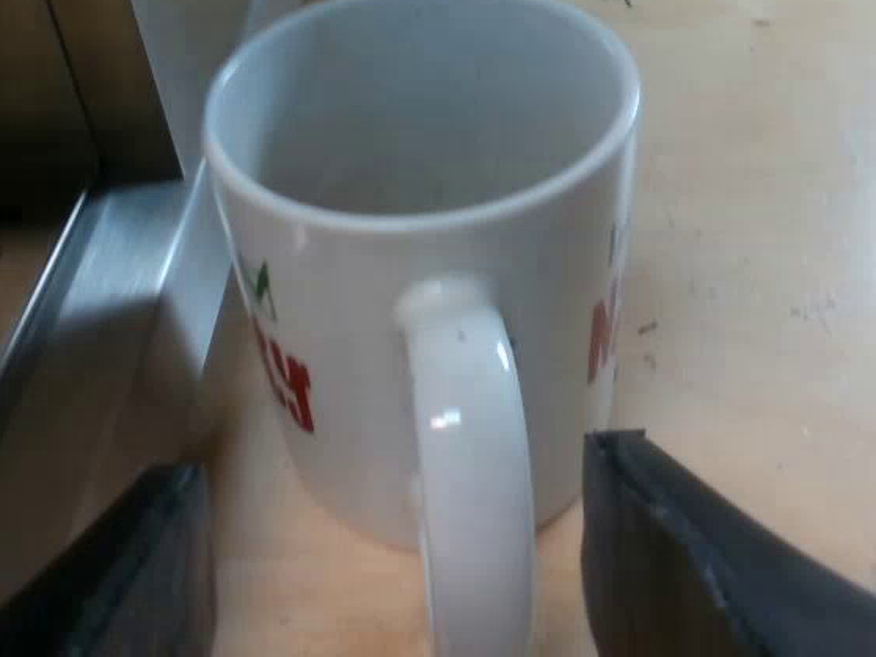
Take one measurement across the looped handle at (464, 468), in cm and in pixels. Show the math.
True size ≈ 1.6 cm
Opposite edges: (420, 473), (529, 462)
Size in the image = √((529 − 420)² + (473 − 462)²) = 110 px
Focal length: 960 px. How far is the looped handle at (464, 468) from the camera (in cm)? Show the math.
Distance from the camera = focal length × true size ÷ size in the image = 960 × 1.6 ÷ 110 = 14.0 cm
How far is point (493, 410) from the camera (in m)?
0.142
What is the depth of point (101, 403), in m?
0.187
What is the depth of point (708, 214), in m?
0.291
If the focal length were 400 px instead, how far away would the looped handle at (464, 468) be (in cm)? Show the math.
Distance from the camera = focal length × true size ÷ size in the image = 400 × 1.6 ÷ 110 = 5.8 cm
